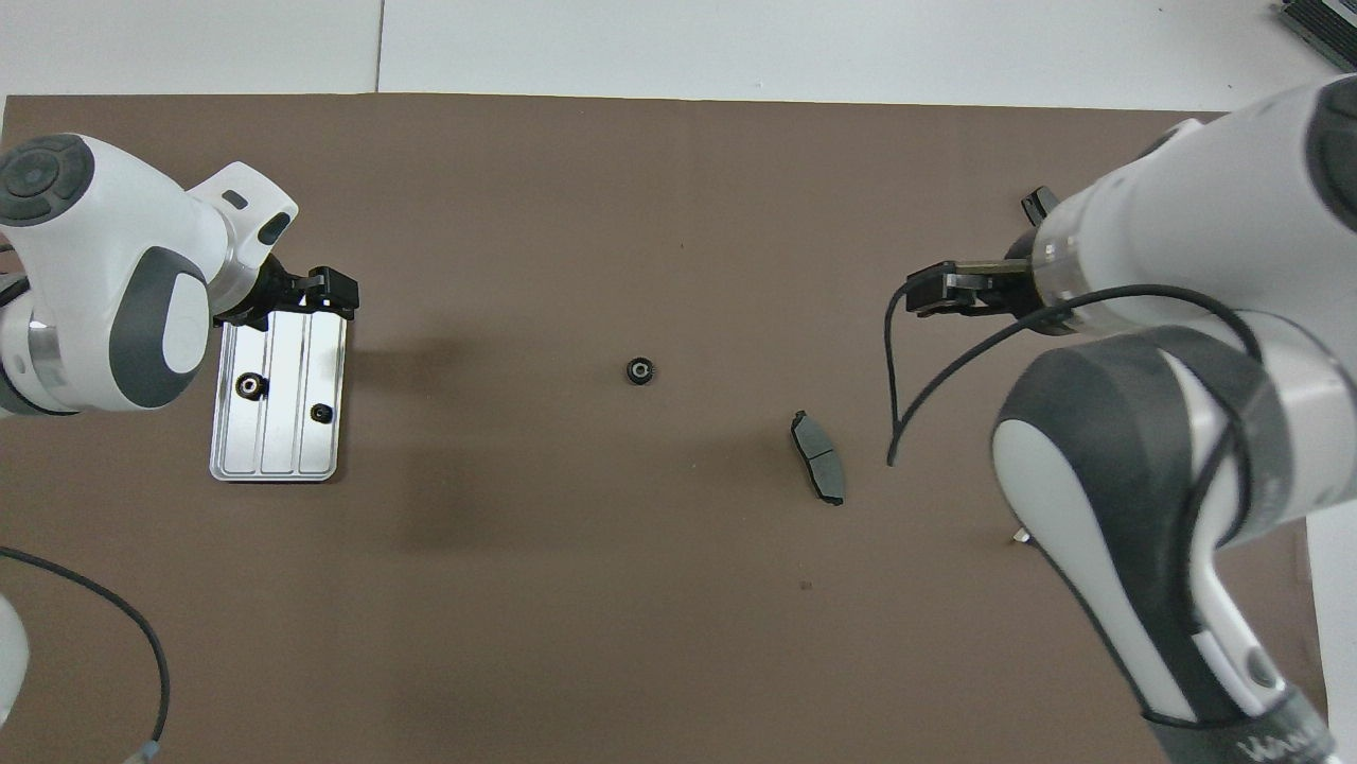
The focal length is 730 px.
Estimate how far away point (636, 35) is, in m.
0.94
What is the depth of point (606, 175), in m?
0.92
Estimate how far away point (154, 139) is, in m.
0.93
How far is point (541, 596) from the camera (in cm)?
84.6
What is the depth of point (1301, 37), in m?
0.95
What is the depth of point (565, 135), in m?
0.93
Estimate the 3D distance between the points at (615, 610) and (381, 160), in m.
0.63
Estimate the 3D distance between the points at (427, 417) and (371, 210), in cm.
26.9
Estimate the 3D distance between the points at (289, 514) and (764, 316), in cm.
60.9
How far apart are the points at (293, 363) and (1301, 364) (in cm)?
122.3
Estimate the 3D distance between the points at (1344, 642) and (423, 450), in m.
1.10
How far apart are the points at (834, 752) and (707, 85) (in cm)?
82.2
